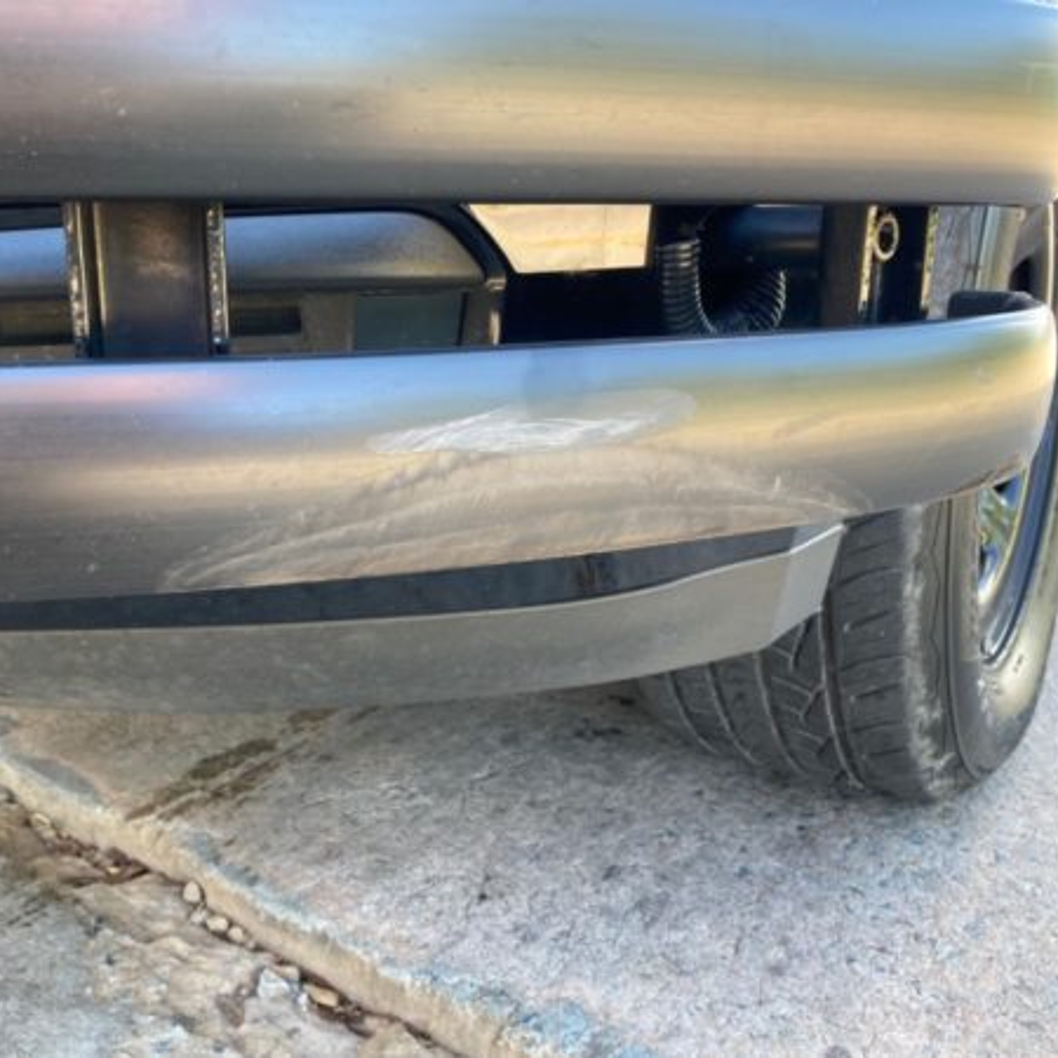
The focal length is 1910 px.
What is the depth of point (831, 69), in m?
1.38
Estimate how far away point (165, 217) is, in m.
1.33
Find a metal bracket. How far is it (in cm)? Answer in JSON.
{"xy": [149, 280], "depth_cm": 134.4}
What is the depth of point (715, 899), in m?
1.92
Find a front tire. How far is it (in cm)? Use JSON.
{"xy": [922, 579], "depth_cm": 177.8}
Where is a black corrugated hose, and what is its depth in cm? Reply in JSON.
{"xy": [725, 318], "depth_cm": 177.1}
